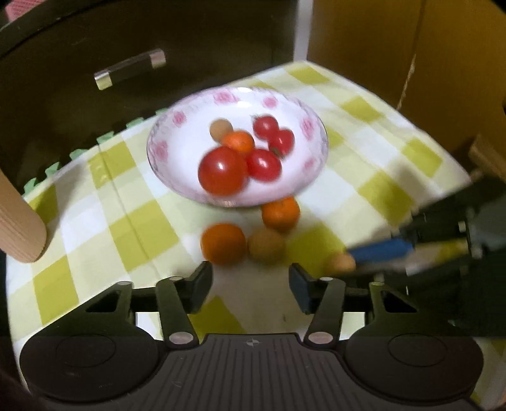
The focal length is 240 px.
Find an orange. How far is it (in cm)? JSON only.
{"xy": [222, 242], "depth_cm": 16.2}
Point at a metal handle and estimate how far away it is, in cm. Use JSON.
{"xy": [130, 67], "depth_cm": 20.8}
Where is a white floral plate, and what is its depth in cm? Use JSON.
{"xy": [180, 139], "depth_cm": 23.9}
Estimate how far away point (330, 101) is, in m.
0.304
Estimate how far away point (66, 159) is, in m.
0.240
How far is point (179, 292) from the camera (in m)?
0.098
